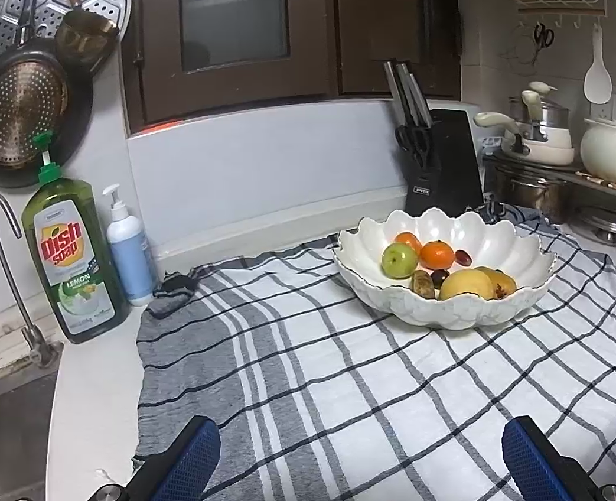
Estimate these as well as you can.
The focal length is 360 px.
1. what is distance between the surface at column 516, row 198 and the surface at column 153, row 367
Round it. Tell me briefly.
About 75 centimetres, straight-line.
2. What's the depth to the surface at column 414, row 457? Round it. Tell me briefly.
That's 23 centimetres.
3. Note to self: check how much farther the surface at column 168, row 286 is from the camera than the surface at column 190, row 333. Round it. Tell me briefly.
9 centimetres.
4. Depth to the surface at column 153, row 367, please. Round it. Tell me briefly.
I'd estimate 37 centimetres.
5. How far is the surface at column 372, row 65 from me, looking through this camera? Round it. Tell me briefly.
About 71 centimetres from the camera.
